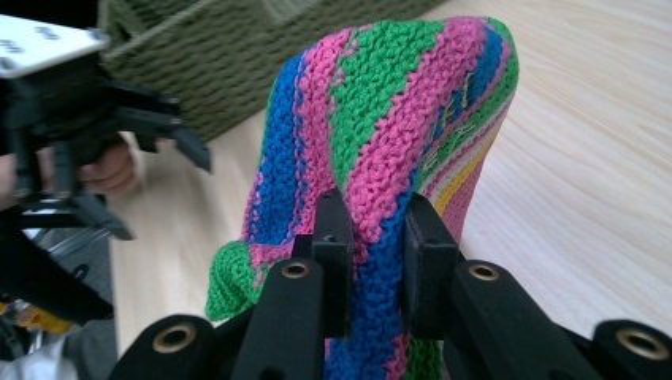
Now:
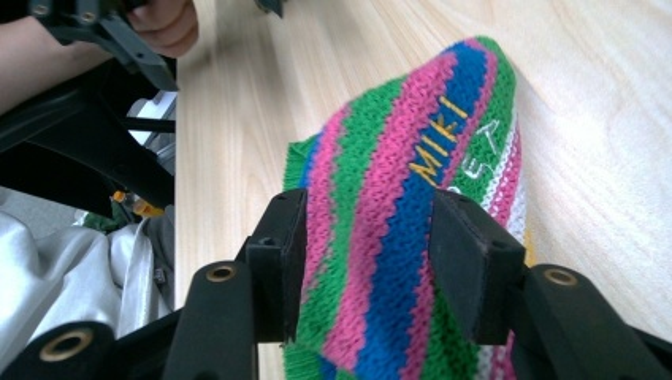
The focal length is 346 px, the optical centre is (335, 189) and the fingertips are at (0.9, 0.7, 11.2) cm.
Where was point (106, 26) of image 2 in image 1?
[76, 202]
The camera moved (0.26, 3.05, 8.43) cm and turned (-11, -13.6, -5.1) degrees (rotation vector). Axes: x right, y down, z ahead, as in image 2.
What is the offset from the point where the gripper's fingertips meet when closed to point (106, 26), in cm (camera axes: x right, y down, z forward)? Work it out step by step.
Match in image 1: (76, 202)
Lens distortion: small
Without the rotation = (76, 202) rotated by (11, 13.6, 5.1) degrees = (186, 120)
Shift in y = 120 - 26 = 94 px
Pixels from centre = 120 - 189 = -69 px
Depth = (focal length · move down - pixels from centre · move ahead) / shift = (346 · 3.05 - (-69) · 8.43) / 94 = (1055.3 - (-581.67)) / 94 = 1636.97 / 94 = 17.4 cm
Right of the camera = (x - centre x) · depth / focal length = (106 - 335) · 17.4 / 346 = -11.5 cm
Down from the camera = (y - centre y) · depth / focal length = (26 - 189) · 17.4 / 346 = -8.2 cm
From the fingertips = (right, down, depth) - fingertips = (-11.5, -8.2, 17.4) - (0.9, 0.7, 11.2) = (-12.4, -8.9, 6.2) cm
Between the fingers? no
